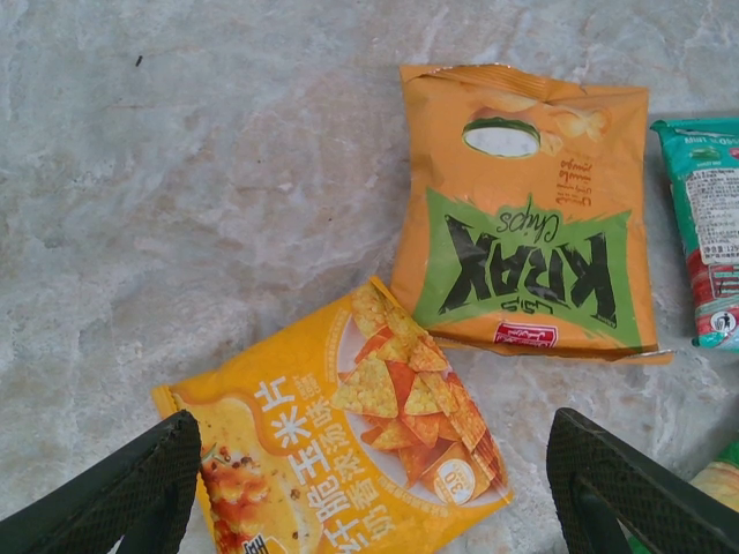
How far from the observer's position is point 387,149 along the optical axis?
296 mm

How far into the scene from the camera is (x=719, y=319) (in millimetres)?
246

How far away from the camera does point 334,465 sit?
0.216m

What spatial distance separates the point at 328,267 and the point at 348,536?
140 mm

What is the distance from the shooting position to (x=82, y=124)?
29.2cm

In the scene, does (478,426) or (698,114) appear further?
(698,114)

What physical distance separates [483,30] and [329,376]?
0.277 m

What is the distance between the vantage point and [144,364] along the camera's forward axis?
0.246 m

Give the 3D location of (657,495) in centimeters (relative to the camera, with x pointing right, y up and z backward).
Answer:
(3.9, -2.9, -6.0)

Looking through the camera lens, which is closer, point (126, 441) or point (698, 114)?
point (126, 441)

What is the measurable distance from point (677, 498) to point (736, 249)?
0.846 ft

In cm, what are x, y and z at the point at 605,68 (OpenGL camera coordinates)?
(17.3, 15.3, -32.6)

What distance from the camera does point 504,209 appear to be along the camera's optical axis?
0.795ft

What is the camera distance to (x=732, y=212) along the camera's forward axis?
257 mm

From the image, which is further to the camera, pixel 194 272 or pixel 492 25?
pixel 492 25

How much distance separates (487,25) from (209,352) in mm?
302

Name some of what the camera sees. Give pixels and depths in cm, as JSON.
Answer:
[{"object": "yellow-orange packet", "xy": [313, 463], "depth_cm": 21.6}]

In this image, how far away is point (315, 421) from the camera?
0.221m
